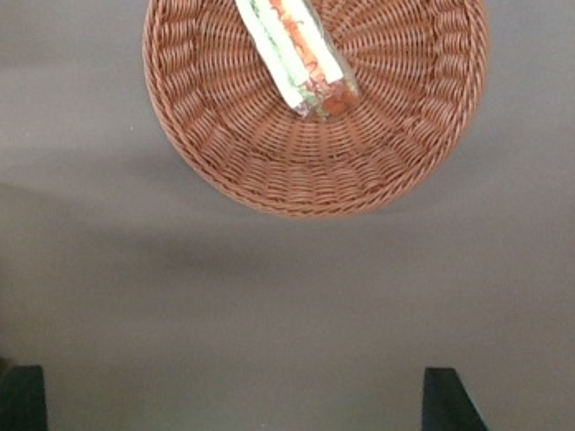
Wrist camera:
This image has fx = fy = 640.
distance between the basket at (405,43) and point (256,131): 16 cm
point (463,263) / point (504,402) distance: 17 cm
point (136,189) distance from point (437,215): 30 cm
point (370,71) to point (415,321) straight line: 27 cm
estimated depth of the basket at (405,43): 57 cm
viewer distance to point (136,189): 64 cm
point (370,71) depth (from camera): 58 cm
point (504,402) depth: 71 cm
